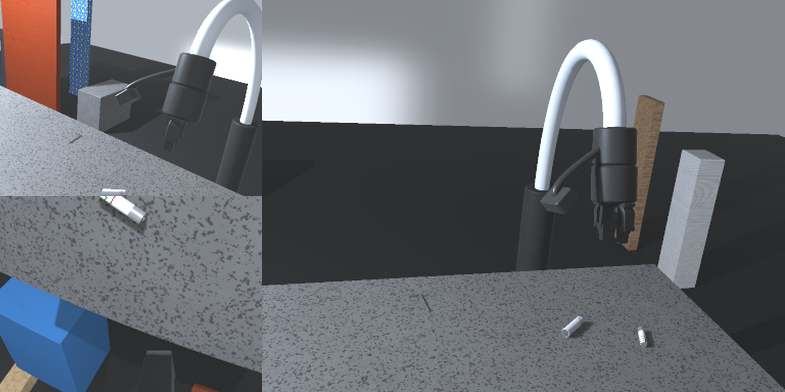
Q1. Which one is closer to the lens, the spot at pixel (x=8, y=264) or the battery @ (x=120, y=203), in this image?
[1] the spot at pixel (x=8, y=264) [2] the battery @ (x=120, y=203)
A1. 2

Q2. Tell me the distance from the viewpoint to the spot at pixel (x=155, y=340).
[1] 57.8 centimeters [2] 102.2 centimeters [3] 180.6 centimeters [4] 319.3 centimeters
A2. 3

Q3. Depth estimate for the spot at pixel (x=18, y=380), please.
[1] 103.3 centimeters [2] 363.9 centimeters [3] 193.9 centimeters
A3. 3

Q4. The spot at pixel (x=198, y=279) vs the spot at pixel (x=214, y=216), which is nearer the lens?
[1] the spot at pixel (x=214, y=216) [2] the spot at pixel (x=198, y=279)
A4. 1

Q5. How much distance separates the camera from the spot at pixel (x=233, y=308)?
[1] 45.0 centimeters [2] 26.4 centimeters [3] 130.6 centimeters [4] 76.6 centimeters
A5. 2

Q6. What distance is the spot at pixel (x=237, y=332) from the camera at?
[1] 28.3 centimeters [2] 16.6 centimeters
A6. 1

